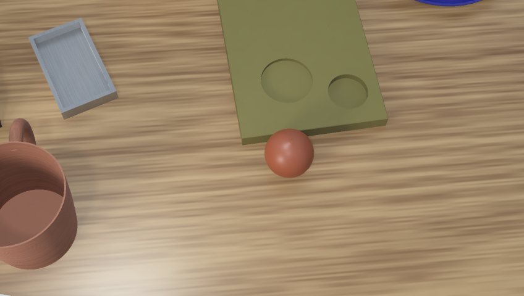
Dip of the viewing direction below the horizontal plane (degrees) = 64
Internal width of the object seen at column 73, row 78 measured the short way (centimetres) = 4
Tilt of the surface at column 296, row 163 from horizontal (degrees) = 51
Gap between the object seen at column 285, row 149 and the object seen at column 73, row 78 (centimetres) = 14
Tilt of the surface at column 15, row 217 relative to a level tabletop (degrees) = 0
